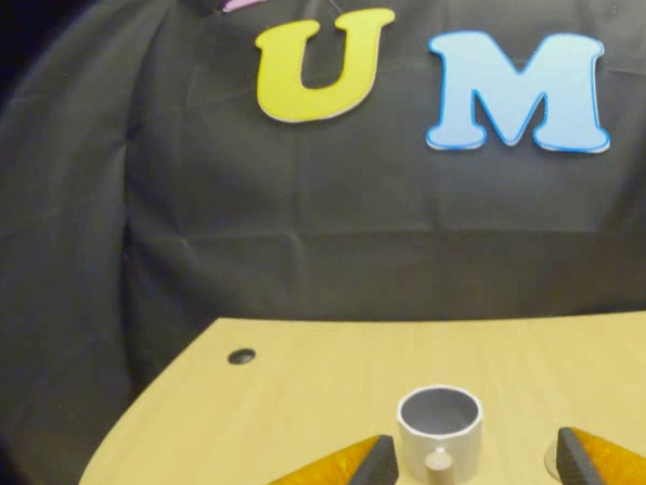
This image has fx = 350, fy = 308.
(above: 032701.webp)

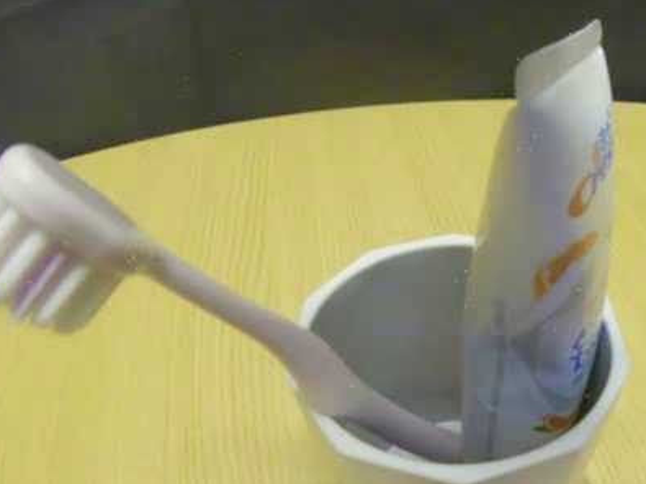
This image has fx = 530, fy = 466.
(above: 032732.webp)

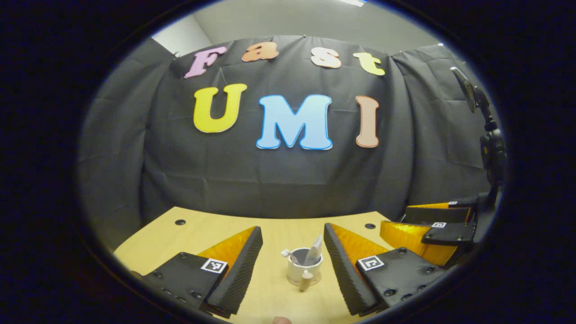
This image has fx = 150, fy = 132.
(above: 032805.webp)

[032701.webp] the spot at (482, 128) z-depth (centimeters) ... 56.2
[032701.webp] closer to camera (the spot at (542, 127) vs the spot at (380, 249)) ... spot at (542, 127)
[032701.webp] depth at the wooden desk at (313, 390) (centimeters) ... 49.2
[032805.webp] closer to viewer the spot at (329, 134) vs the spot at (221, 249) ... spot at (221, 249)
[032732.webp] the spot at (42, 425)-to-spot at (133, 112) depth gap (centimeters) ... 25.6
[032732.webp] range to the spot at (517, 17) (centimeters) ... 44.0
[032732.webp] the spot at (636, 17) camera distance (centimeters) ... 42.2
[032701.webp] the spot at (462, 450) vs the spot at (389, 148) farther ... spot at (389, 148)
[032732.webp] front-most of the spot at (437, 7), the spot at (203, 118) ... spot at (437, 7)
